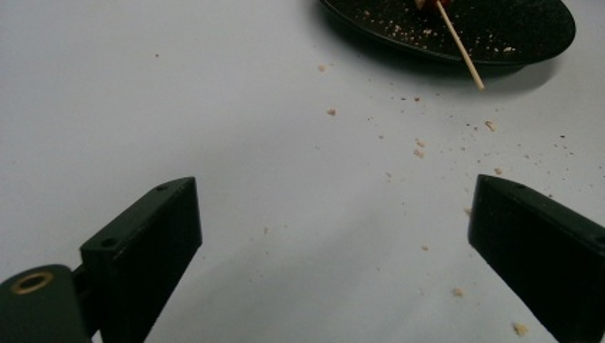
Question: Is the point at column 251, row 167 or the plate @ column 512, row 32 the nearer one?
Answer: The point at column 251, row 167.

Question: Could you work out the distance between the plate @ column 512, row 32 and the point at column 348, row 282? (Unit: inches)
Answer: 9.3 inches.

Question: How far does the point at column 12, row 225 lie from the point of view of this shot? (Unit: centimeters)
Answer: 12.8 centimeters.

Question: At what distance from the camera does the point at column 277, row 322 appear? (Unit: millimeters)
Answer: 114 millimeters.

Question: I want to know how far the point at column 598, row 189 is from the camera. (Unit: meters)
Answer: 0.165 meters.

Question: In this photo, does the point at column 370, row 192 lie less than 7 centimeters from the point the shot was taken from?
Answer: Nope.

